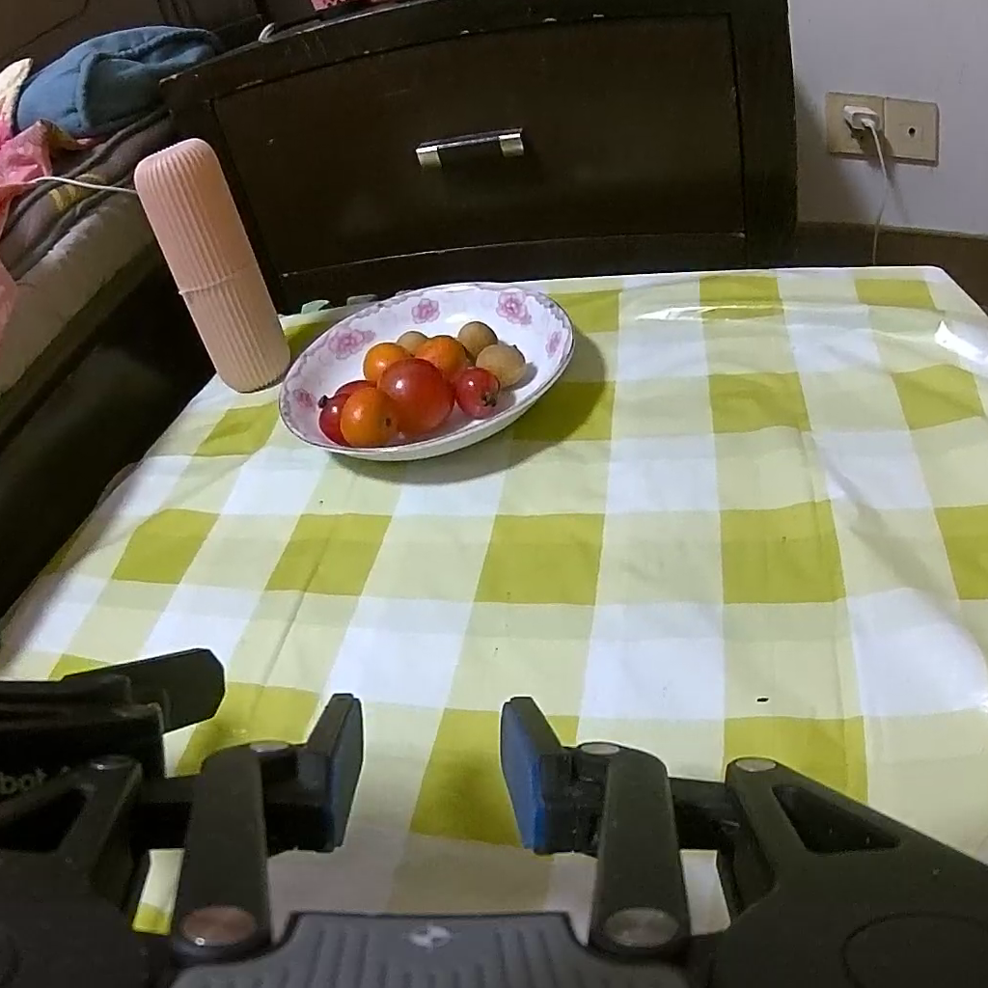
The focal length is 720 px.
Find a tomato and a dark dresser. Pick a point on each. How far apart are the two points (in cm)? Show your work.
Tomato: at (419, 392), depth ~ 38.8 cm
Dark dresser: at (606, 123), depth ~ 50.0 cm
Gap in the image plane ~ 29.8 cm
Depth gap = 50.0 - 38.8 = 11.2 cm
Total distance = sqrt(gap in the image plane**2 + depth gap**2) = sqrt(29.8**2 + 11.2**2) = 31.8 cm
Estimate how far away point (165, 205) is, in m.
0.406
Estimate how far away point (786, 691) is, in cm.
25.7
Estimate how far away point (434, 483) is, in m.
0.393
